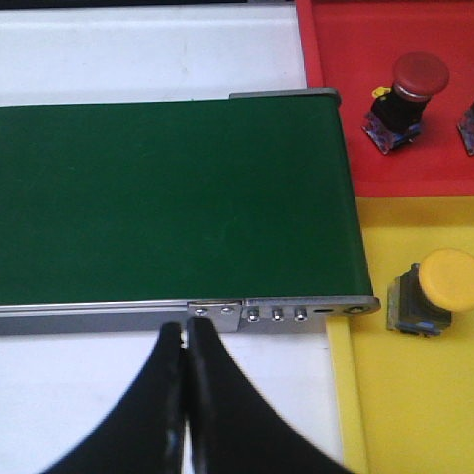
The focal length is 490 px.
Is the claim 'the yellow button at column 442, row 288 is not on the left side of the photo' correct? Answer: yes
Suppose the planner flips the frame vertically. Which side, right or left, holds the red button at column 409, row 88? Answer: right
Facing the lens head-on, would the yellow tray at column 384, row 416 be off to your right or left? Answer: left
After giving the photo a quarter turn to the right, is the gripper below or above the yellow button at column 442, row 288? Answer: above
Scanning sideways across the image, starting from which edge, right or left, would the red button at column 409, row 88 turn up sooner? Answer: right
